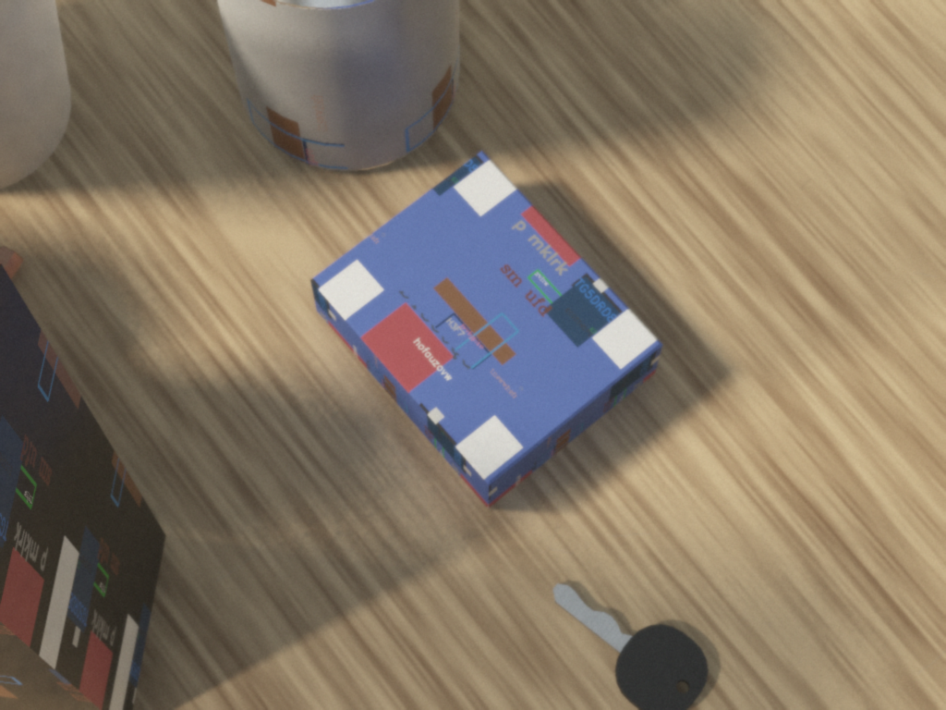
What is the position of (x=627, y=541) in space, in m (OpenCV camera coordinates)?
(0.047, 0.057, 0.561)

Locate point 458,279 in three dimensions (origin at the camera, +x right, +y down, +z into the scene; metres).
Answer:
(-0.004, -0.023, 0.562)

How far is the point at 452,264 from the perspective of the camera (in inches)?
22.18

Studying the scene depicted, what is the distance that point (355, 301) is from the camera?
0.559 m

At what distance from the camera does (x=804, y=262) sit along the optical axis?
59.4 centimetres

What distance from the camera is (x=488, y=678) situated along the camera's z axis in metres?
0.546

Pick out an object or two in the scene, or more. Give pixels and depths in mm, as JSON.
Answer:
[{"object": "key", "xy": [645, 657], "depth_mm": 545}]

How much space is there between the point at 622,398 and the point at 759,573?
0.069 metres

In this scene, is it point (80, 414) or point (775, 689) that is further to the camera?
point (775, 689)

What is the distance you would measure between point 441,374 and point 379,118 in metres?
0.084

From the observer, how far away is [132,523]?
1.677ft

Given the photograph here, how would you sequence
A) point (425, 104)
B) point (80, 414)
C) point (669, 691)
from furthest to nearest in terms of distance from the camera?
1. point (425, 104)
2. point (669, 691)
3. point (80, 414)

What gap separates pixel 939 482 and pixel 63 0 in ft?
1.090

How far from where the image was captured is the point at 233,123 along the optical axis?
61.1cm

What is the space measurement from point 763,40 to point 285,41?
0.595 ft

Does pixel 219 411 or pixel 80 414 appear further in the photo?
pixel 219 411

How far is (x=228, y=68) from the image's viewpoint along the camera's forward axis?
24.32 inches

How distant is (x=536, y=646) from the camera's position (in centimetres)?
55.0
